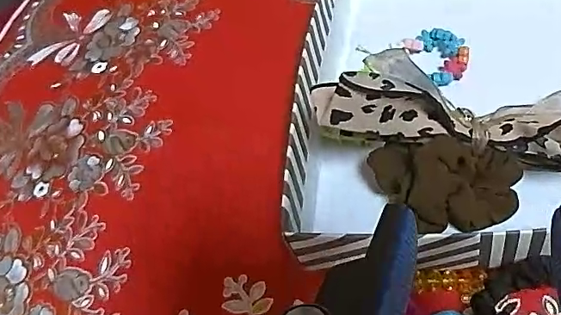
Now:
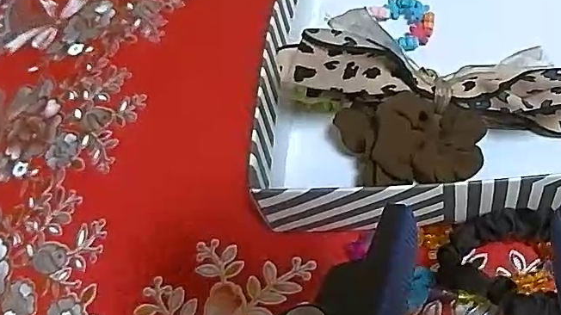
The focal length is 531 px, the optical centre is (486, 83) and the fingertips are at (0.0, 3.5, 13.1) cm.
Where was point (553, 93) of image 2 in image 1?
out of view
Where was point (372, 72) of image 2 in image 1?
[409, 115]
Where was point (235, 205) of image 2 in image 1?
[264, 240]
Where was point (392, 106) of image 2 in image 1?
[431, 152]
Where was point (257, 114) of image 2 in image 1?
[289, 151]
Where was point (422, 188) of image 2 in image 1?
[459, 235]
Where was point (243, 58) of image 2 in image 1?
[273, 87]
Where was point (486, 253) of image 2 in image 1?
[519, 298]
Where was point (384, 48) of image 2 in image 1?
[422, 92]
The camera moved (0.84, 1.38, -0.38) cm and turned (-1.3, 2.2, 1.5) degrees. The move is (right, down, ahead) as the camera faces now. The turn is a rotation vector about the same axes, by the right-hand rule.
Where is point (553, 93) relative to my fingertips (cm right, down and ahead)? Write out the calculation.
In image 1: out of view, so can't triangulate
Estimated depth ≈ 23.5 cm
Right of the camera = (x − centre x) × depth ÷ focal length = (553 − 486) × 23.5 ÷ 531 = 3.0 cm
Down from the camera = (y − centre y) × depth ÷ focal length = (93 − 83) × 23.5 ÷ 531 = 0.4 cm
From the fingertips = (right, down, depth) − fingertips = (3.0, 0.4, 23.5) − (0.0, 3.5, 13.1) = (3.0, -3.1, 10.4) cm
If I closed now, would that point be between the fingertips? no
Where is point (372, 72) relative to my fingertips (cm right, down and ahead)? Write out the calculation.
In image 1: (409, 115)
Lens distortion: small
Corrected for the turn = (409, 115) rotated by (1.3, -2.2, -1.5) degrees = (389, 105)
Disparity in y = 105 − 72 = 33 px
Pixels from centre = 105 − 83 = 22 px
Depth = (focal length × move down − pixels from centre × move ahead) ÷ disparity = (531 × 1.38 − 22 × (-0.38)) ÷ 33 = (732.78 − (-8.36)) ÷ 33 = 741.14 ÷ 33 = 22.5 cm
Right of the camera = (x − centre x) × depth ÷ focal length = (372 − 486) × 22.5 ÷ 531 = -4.8 cm
Down from the camera = (y − centre y) × depth ÷ focal length = (72 − 83) × 22.5 ÷ 531 = -0.5 cm
From the fingertips = (right, down, depth) − fingertips = (-4.8, -0.5, 22.5) − (0.0, 3.5, 13.1) = (-4.8, -4.0, 9.4) cm
If I closed now, would that point be between the fingertips? no
